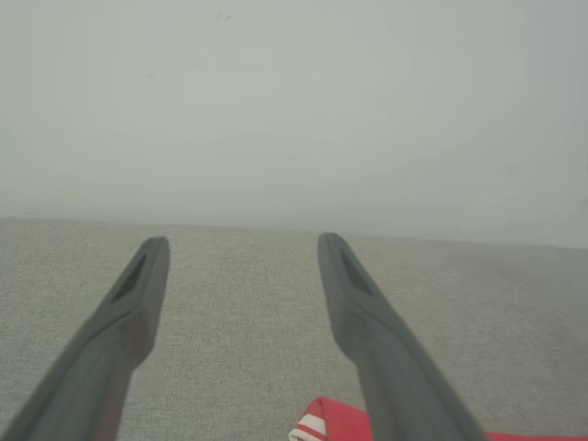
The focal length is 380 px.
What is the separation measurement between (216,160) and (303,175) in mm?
156

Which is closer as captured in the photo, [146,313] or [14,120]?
[146,313]

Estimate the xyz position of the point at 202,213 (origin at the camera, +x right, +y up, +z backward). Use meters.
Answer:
(-0.167, 0.014, -0.676)

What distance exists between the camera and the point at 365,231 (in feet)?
2.446

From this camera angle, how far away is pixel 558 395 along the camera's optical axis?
315 millimetres

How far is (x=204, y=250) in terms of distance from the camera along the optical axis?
43.1 cm

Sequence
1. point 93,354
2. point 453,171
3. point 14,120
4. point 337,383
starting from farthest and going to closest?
point 453,171 → point 14,120 → point 337,383 → point 93,354

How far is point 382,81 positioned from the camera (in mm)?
618

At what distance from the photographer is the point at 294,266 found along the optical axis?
1.402ft

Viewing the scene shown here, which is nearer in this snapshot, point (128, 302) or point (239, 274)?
point (128, 302)

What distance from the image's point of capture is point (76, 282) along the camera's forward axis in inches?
13.66

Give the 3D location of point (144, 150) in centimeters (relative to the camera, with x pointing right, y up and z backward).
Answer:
(-24.9, 11.8, -60.7)

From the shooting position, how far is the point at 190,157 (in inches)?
24.64

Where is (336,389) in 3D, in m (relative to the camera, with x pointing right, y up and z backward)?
(0.031, -0.126, -0.285)

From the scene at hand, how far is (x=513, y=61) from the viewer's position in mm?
639

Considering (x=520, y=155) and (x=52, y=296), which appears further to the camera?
(x=520, y=155)

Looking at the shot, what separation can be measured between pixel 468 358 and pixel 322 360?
0.130 meters

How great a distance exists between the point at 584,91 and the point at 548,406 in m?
0.613

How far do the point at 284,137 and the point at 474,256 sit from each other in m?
0.336

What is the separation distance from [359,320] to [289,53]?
569mm

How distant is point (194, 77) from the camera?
0.569 m

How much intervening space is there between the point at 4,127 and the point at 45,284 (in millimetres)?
377

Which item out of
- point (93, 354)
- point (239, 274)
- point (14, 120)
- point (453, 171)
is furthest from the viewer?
point (453, 171)
